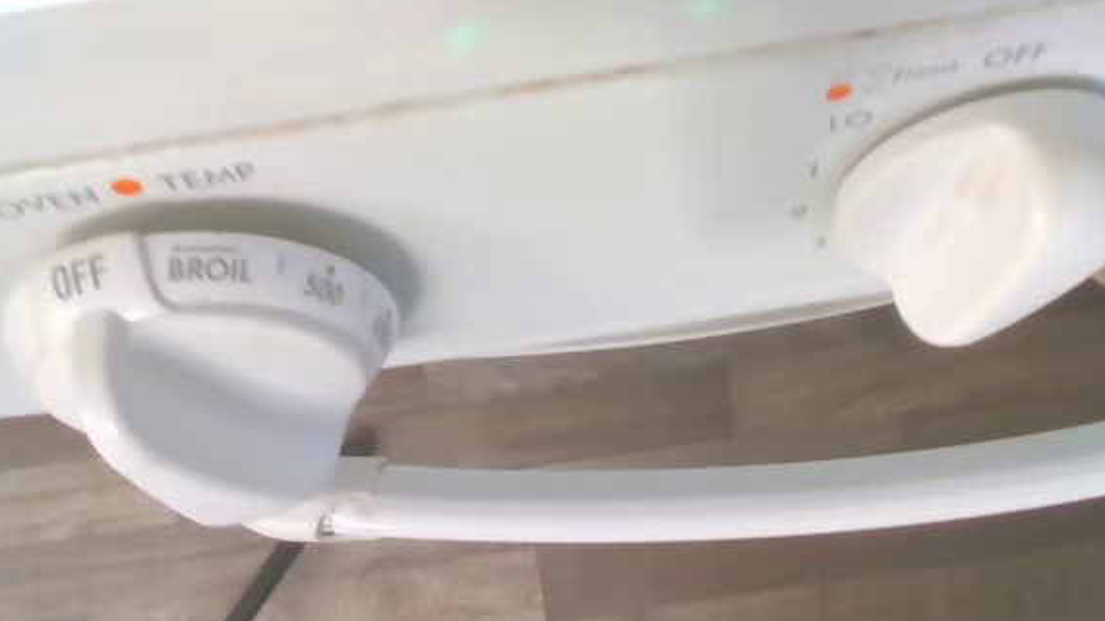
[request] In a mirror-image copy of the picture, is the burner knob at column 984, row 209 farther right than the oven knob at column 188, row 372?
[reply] no
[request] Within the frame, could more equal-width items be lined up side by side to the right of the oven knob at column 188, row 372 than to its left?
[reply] yes
